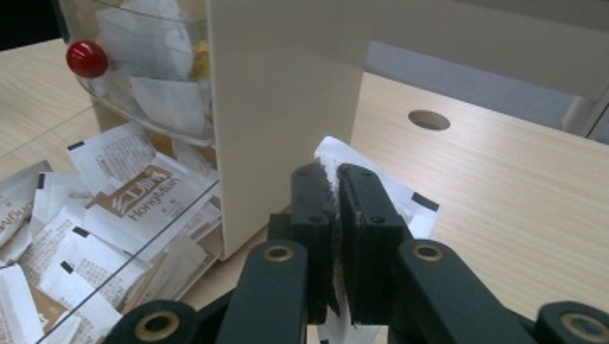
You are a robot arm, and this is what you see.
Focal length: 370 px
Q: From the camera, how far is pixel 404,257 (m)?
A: 0.070
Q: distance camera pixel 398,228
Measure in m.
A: 0.076
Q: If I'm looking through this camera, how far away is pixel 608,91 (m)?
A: 1.278
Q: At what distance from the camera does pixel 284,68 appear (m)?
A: 0.195
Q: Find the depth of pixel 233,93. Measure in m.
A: 0.170
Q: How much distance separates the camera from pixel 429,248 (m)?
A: 0.074
